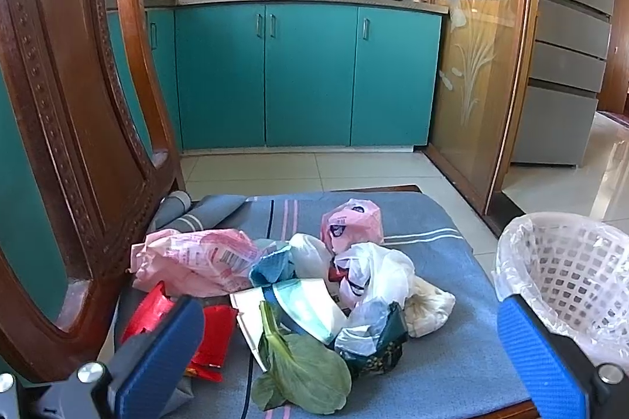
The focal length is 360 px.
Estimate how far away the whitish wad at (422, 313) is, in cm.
34.1
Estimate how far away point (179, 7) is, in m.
1.322
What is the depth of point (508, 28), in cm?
112.0
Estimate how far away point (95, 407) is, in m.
0.050
